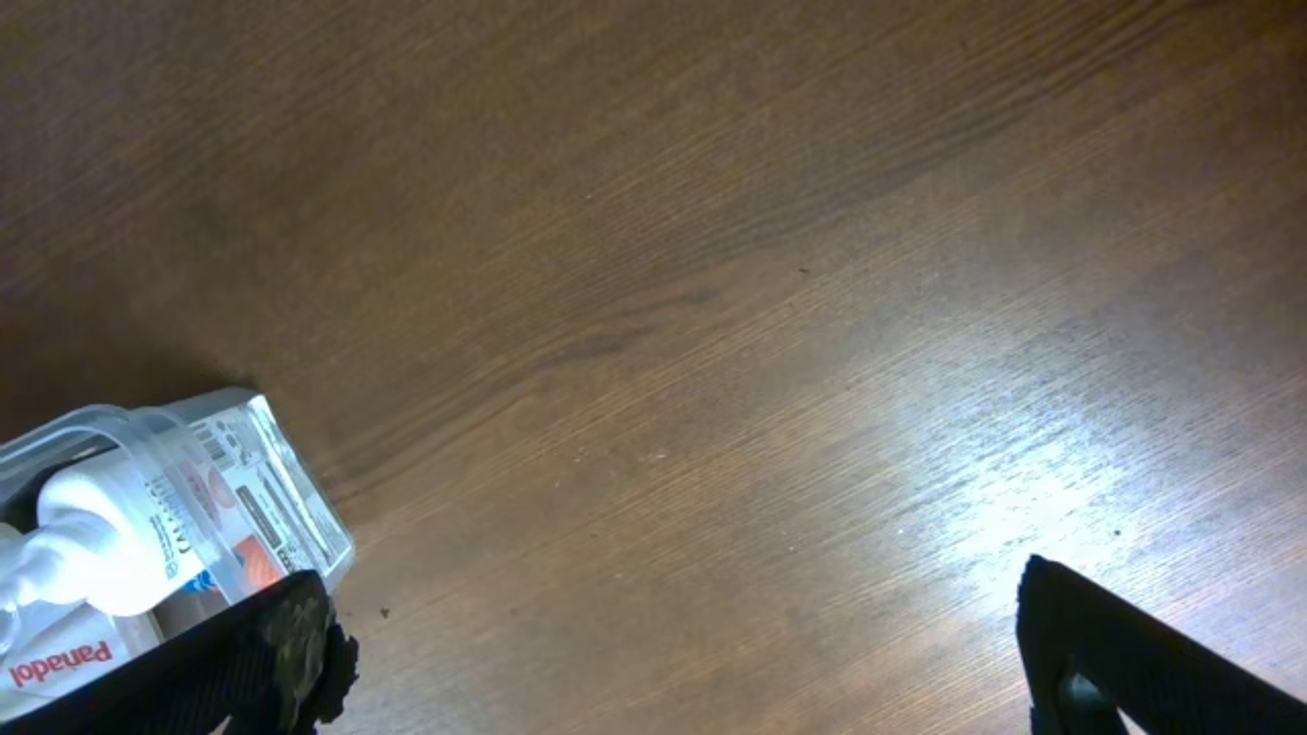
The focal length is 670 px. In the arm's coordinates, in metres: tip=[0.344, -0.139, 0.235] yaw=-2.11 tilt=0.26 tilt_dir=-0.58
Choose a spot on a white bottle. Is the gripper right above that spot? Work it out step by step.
White bottle: at (107, 554)
Where the gripper would land: (643, 355)
Gap right in the image ≈ -0.198 m
Gap up in the image ≈ -0.062 m
Image right, in the arm's axes = (cos(yaw), sin(yaw)) = (cos(-2.11), sin(-2.11)) = (-0.513, -0.858)
Image up, in the arm's axes = (-sin(yaw), cos(yaw)) = (0.858, -0.513)
Move = gap right · image right + gap up · image up = -0.198 · (-0.513, -0.858) + (-0.062) · (0.858, -0.513) = (0.048, 0.202) m
Goal = tip + move = (0.344, -0.139) + (0.048, 0.202) = (0.392, 0.063) m
Distance to move = √(0.048² + 0.202²) = 0.208 m
Lined up (within 0.02 m)? 0.208 ≥ 0.02, so no
